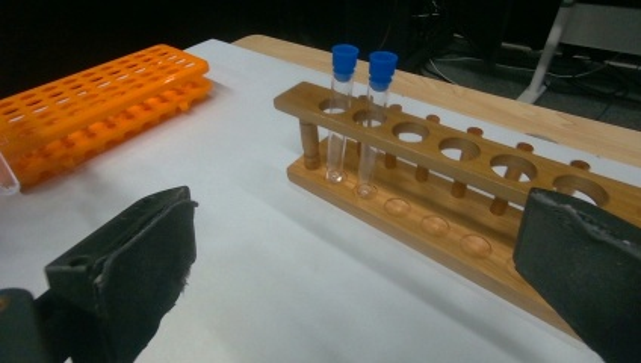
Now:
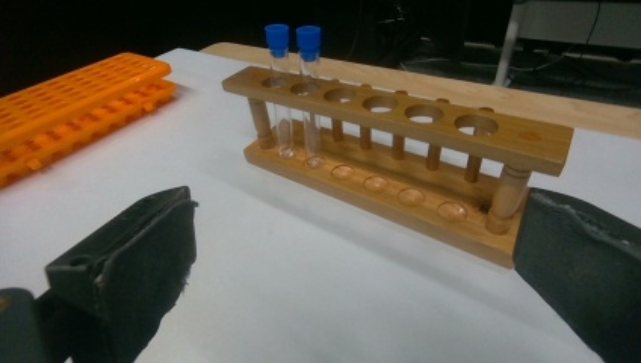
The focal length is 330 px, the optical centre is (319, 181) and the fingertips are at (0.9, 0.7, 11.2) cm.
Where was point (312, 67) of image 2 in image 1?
[381, 96]
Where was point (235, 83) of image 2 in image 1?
[287, 102]
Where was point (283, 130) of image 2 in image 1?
[334, 151]
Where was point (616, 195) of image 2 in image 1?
out of view
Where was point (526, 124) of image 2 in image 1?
out of view
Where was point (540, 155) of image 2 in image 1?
out of view
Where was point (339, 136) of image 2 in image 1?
[392, 163]
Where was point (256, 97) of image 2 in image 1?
[311, 121]
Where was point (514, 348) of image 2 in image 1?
out of view
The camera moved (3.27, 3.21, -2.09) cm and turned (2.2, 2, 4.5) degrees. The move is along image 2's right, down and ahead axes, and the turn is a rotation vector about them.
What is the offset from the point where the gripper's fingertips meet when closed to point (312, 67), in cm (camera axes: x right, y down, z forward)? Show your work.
In image 1: (381, 96)
Lens distortion: small
Without the rotation = (381, 96) rotated by (-2.2, -2, -4.5) degrees = (362, 106)
Shift in x = 362 - 312 = 50 px
Pixels from centre = 362 - 319 = 43 px
Depth = (focal length * move right - pixels from centre * move ahead) / shift = (330 * 3.27 - 43 * (-2.09)) / 50 = (1079.1 - (-89.87)) / 50 = 1168.97 / 50 = 23.4 cm
Right of the camera = (x - centre x) * depth / focal length = (312 - 319) * 23.4 / 330 = -0.5 cm
Down from the camera = (y - centre y) * depth / focal length = (67 - 181) * 23.4 / 330 = -8.1 cm
From the fingertips = (right, down, depth) - fingertips = (-0.5, -8.1, 23.4) - (0.9, 0.7, 11.2) = (-1.4, -8.8, 12.2) cm
Between the fingers? no
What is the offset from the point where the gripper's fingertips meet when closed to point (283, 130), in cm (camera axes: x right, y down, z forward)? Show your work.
In image 1: (334, 151)
Lens distortion: small
Without the rotation = (334, 151) rotated by (-2.2, -2, -4.5) degrees = (321, 163)
Shift in x = 321 - 283 = 38 px
Pixels from centre = 321 - 319 = 2 px
Depth = (focal length * move right - pixels from centre * move ahead) / shift = (330 * 3.27 - 2 * (-2.09)) / 38 = (1079.1 - (-4.18)) / 38 = 1083.28 / 38 = 28.5 cm
Right of the camera = (x - centre x) * depth / focal length = (283 - 319) * 28.5 / 330 = -3.1 cm
Down from the camera = (y - centre y) * depth / focal length = (130 - 181) * 28.5 / 330 = -4.4 cm
From the fingertips = (right, down, depth) - fingertips = (-3.1, -4.4, 28.5) - (0.9, 0.7, 11.2) = (-4.0, -5.1, 17.3) cm
Between the fingers? no
